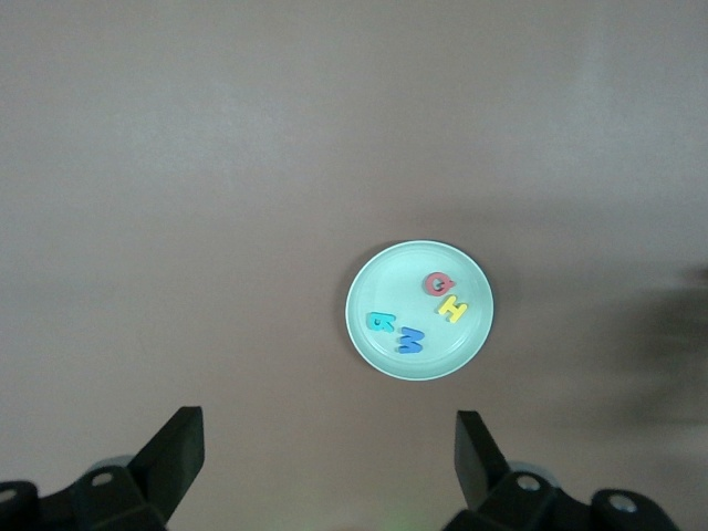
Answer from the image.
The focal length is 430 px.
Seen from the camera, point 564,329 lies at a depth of 62 centimetres.
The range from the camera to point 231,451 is 66 centimetres.
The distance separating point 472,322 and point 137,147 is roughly 51 centimetres.
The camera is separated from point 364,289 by 59 centimetres.
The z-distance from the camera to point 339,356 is 62 centimetres.
